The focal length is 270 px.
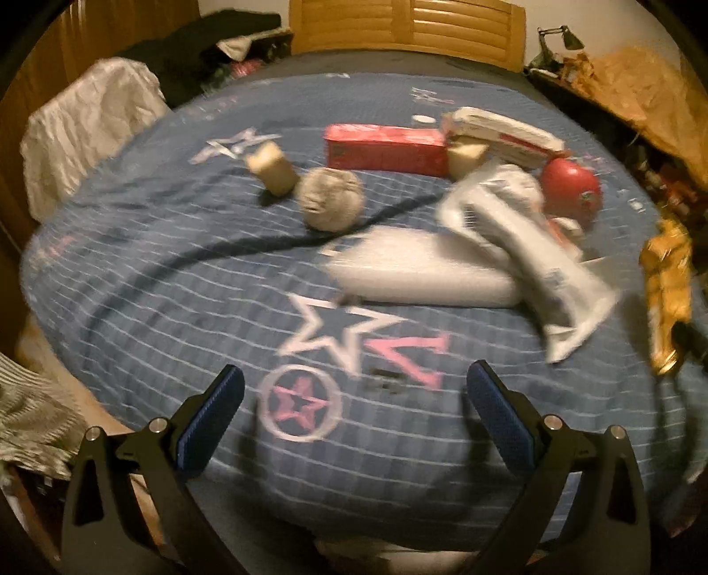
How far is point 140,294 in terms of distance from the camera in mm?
165

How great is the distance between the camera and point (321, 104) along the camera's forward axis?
1.466 ft

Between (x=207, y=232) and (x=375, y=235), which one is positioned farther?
(x=207, y=232)

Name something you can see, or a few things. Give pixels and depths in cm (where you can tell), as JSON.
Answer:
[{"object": "white crumpled cloth", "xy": [89, 132]}, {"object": "crumpled paper ball", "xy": [329, 199], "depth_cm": 18.5}, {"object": "bubble-wrap bag", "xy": [416, 274], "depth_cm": 15.5}, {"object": "white plastic wrapper", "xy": [526, 239], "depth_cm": 13.3}, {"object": "red box", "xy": [385, 147], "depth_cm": 24.3}]

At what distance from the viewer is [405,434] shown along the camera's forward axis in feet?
0.38

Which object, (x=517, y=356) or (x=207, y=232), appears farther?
(x=207, y=232)

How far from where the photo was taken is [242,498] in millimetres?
102

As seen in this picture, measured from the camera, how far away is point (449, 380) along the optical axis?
0.13 metres

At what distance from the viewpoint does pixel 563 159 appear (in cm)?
19.2

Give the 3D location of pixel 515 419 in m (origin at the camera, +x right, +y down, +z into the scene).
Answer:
(0.050, 0.040, 0.069)

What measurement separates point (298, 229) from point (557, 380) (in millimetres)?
209

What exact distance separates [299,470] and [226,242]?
0.17 meters

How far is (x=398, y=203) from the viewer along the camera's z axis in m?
0.22

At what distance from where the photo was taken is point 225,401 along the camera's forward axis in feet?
0.29

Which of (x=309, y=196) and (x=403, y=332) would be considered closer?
(x=403, y=332)

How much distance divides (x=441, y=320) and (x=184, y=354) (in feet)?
0.52

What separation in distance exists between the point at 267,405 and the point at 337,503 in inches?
2.42

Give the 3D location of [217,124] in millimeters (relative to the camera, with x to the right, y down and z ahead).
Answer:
(-296, -360, 439)
